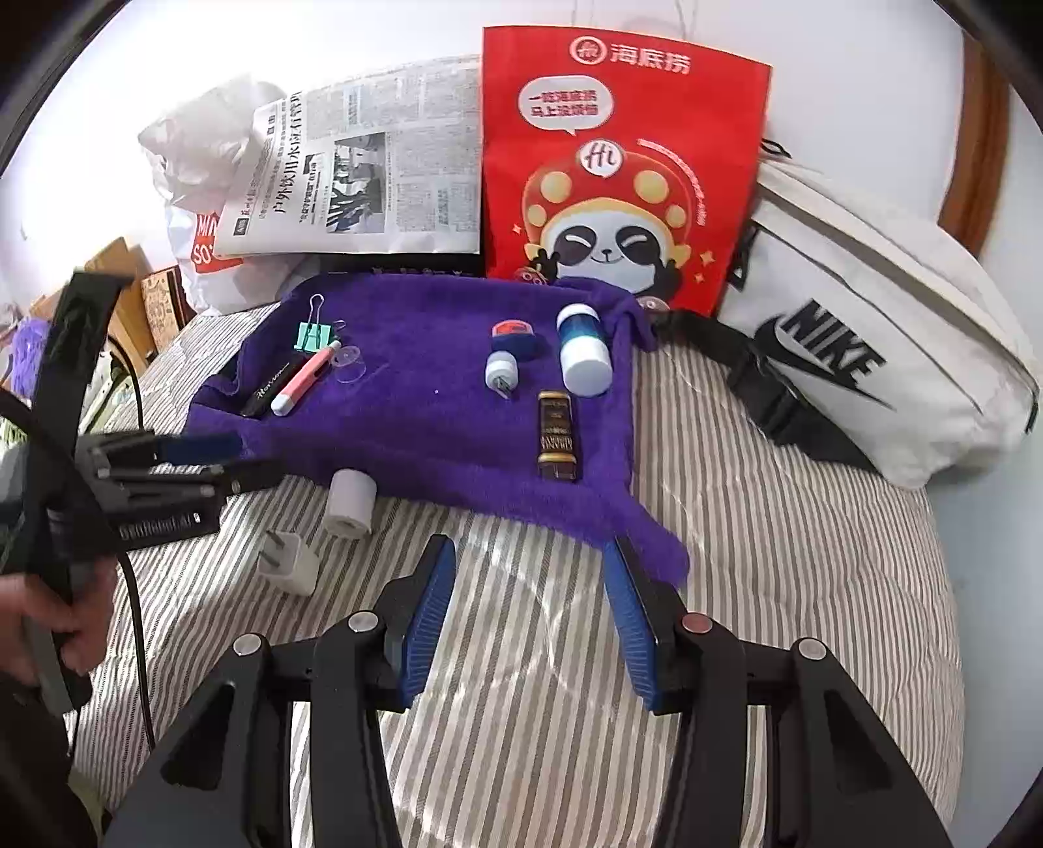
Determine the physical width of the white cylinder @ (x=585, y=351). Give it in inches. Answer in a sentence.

The real-world width of the white cylinder @ (x=585, y=351) is close to 1.3 inches.

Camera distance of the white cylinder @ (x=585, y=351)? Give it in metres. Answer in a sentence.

The white cylinder @ (x=585, y=351) lies at roughly 0.272 metres from the camera.

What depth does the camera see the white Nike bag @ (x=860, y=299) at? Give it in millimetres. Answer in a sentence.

The white Nike bag @ (x=860, y=299) sits 213 millimetres from the camera.

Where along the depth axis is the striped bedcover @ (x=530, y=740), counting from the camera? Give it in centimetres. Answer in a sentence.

Relative to the camera, the striped bedcover @ (x=530, y=740) sits at a depth of 15.1 centimetres.

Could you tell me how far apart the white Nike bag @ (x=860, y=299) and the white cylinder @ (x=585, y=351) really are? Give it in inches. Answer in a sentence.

The distance from the white Nike bag @ (x=860, y=299) to the white cylinder @ (x=585, y=351) is 8.9 inches.

